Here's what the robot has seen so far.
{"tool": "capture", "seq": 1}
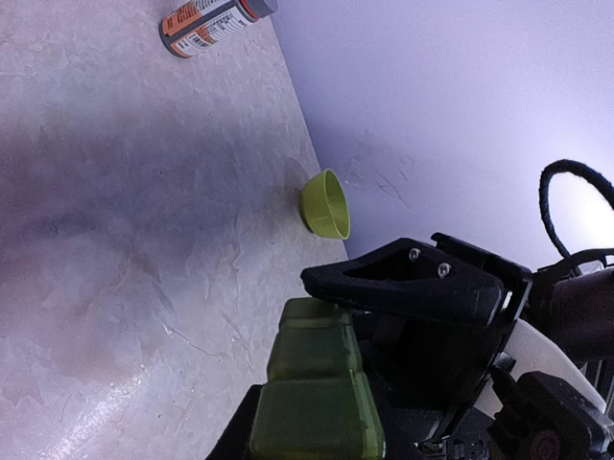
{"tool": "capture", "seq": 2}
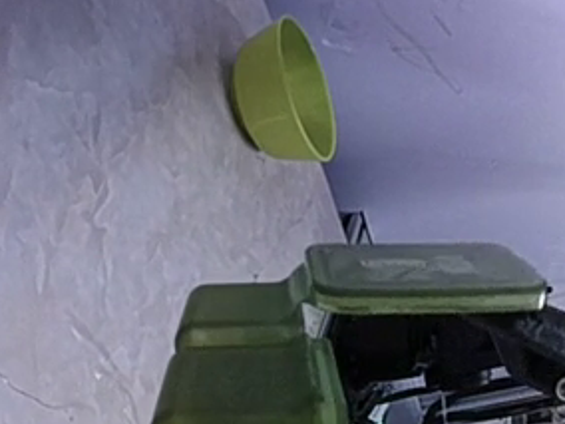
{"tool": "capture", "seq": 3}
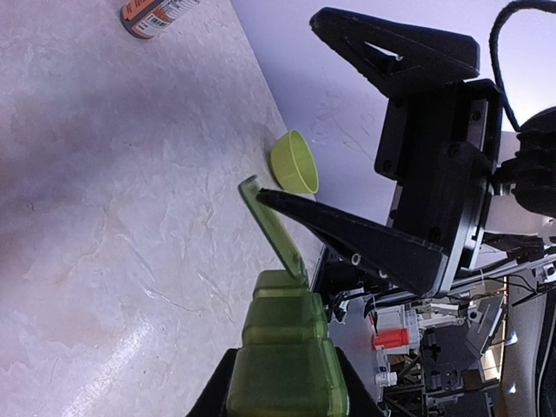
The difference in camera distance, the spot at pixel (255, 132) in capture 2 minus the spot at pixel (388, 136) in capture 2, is -26 cm.
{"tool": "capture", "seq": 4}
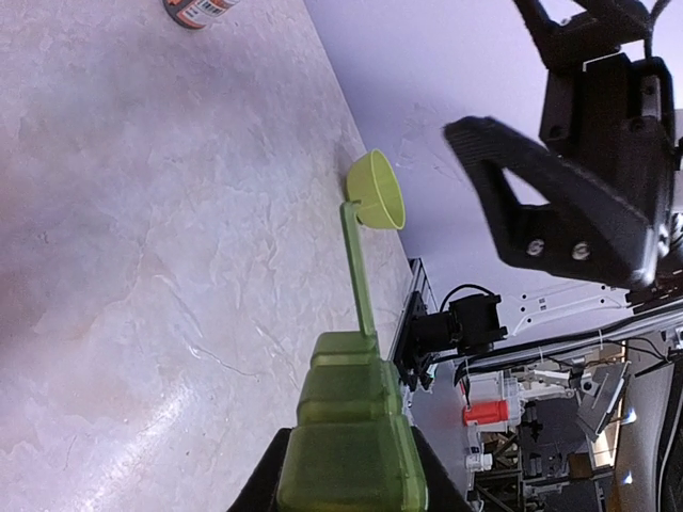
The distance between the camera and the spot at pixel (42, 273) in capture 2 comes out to 28 cm.
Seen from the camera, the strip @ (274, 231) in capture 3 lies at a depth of 12 cm.
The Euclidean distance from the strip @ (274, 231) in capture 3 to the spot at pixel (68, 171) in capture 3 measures 16 cm.
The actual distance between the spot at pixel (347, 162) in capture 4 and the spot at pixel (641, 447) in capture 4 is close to 514 cm.
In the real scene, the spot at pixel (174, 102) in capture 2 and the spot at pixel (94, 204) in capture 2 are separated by 12 cm, point to point.
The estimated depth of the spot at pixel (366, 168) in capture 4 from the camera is 46 cm.
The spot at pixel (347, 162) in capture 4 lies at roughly 53 cm from the camera.
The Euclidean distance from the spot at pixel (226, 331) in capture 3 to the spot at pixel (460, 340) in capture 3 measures 430 cm.
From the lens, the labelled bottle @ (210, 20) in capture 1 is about 26 cm away.
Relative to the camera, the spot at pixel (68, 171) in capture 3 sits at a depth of 18 cm.
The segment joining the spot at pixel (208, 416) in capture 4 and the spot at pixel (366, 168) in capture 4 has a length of 34 cm.
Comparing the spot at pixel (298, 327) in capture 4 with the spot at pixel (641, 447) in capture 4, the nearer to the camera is the spot at pixel (298, 327) in capture 4.
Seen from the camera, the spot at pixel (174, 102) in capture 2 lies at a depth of 42 cm.
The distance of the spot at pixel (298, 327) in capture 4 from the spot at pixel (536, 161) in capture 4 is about 25 cm.
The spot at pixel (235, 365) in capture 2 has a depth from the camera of 9 cm.
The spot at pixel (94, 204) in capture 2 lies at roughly 32 cm from the camera.
